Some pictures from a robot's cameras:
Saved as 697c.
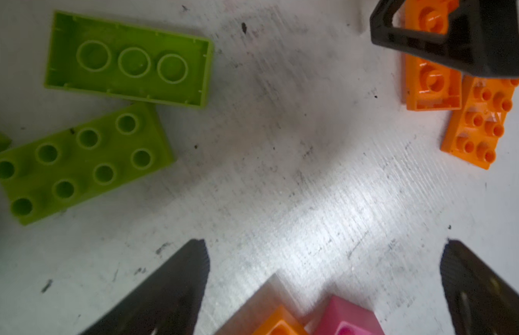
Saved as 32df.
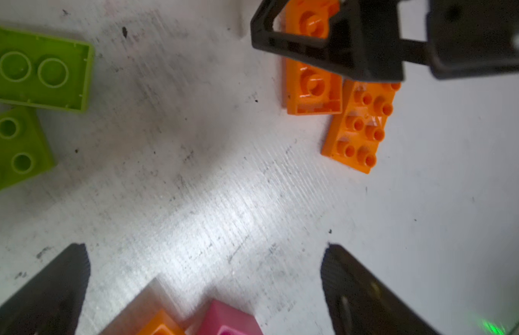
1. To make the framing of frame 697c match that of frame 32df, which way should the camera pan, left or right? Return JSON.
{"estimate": "right"}
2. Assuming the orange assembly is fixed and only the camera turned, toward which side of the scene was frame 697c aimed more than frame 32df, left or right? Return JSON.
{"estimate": "left"}
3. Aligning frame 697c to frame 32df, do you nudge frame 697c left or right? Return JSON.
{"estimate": "left"}
